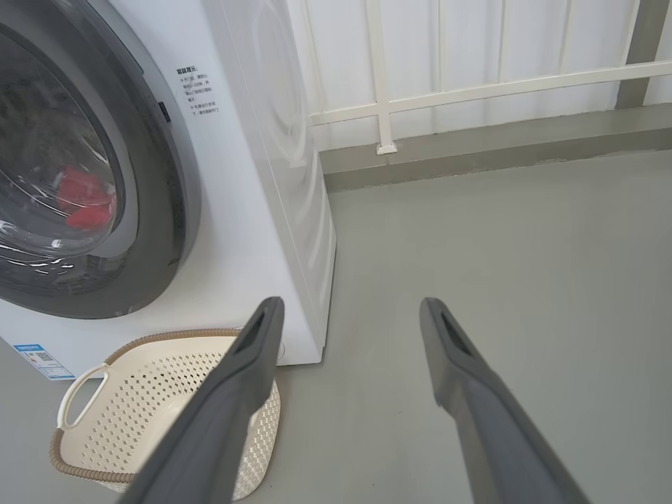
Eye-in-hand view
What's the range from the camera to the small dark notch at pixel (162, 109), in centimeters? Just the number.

35.5

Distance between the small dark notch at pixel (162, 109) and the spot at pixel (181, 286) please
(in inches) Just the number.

10.5

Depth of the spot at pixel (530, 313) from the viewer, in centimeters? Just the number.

65.4

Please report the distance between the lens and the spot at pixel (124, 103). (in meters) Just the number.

0.334

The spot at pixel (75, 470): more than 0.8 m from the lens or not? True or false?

False

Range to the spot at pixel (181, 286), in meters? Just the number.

0.524

